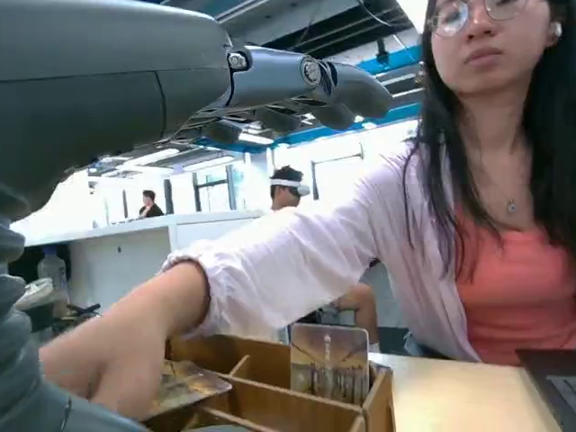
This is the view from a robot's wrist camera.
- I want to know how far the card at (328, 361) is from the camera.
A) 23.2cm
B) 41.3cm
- A) 23.2cm
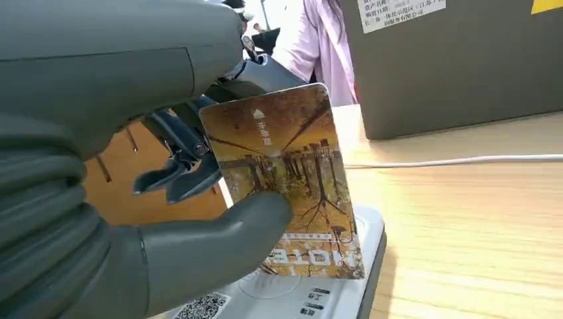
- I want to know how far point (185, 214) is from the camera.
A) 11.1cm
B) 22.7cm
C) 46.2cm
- B) 22.7cm
